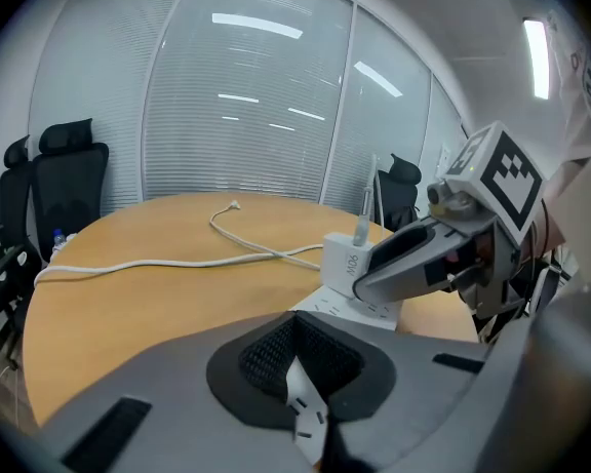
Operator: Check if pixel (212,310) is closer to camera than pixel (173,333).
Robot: no
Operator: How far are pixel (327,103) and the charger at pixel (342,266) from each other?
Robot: roughly 40.3 in
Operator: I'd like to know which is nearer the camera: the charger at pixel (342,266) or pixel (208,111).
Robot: the charger at pixel (342,266)
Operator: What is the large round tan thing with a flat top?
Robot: A table.
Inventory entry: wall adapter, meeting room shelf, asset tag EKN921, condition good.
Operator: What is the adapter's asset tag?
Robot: EKN921
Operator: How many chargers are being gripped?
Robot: One.
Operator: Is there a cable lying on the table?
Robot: Yes, there is.
